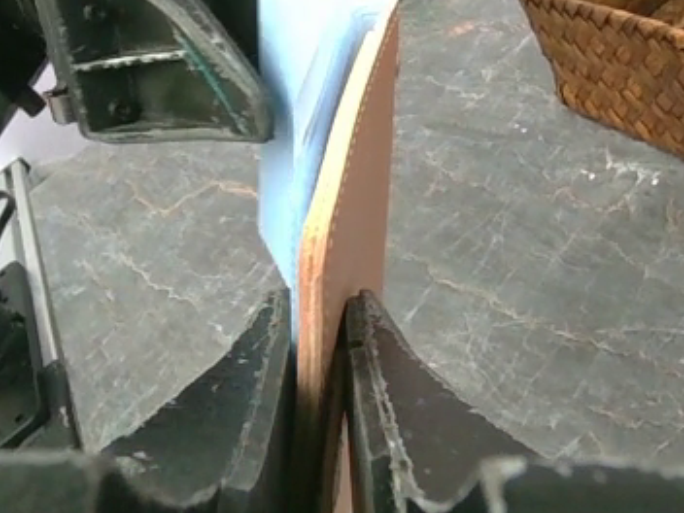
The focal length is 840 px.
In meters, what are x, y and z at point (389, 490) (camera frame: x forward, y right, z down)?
(0.070, 0.004, 0.019)

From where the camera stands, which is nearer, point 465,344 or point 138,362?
point 465,344

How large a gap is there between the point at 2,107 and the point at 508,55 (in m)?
0.291

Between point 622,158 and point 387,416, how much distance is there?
0.334m

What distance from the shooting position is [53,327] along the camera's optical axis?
563 millimetres

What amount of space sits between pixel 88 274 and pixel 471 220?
0.297 m

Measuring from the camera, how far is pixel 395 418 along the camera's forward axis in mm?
90

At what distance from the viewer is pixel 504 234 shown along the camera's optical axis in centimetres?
40.1

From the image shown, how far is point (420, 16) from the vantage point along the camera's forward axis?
0.589m

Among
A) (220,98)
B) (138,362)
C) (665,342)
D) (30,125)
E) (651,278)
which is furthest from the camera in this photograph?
(30,125)

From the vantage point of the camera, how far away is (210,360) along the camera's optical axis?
452 mm

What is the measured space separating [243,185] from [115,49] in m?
0.315

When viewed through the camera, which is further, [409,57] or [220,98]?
[409,57]

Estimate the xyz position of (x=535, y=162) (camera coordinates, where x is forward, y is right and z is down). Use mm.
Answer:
(424, 97, -48)

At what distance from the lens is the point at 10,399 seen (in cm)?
51.0

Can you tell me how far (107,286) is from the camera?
562 mm

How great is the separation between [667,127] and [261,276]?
0.231 meters

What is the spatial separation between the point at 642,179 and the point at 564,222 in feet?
0.128

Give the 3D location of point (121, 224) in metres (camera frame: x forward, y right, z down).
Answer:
(0.614, -0.162, -0.024)

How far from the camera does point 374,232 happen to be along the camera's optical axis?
0.476 ft

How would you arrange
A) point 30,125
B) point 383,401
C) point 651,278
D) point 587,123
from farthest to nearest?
1. point 30,125
2. point 587,123
3. point 651,278
4. point 383,401

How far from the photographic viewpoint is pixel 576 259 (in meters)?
0.367

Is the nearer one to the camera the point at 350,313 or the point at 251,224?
the point at 350,313
